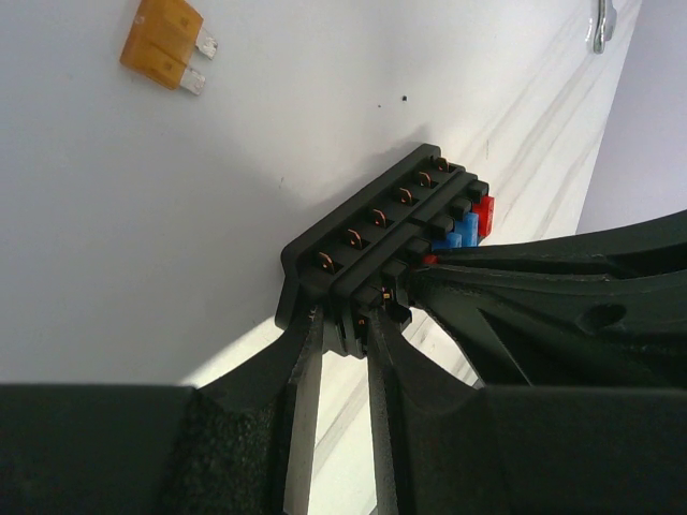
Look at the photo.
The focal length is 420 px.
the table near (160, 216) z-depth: 4.2 in
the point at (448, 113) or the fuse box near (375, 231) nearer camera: the fuse box near (375, 231)
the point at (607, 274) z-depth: 4.2 in
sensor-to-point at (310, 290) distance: 5.6 in
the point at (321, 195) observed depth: 5.9 in
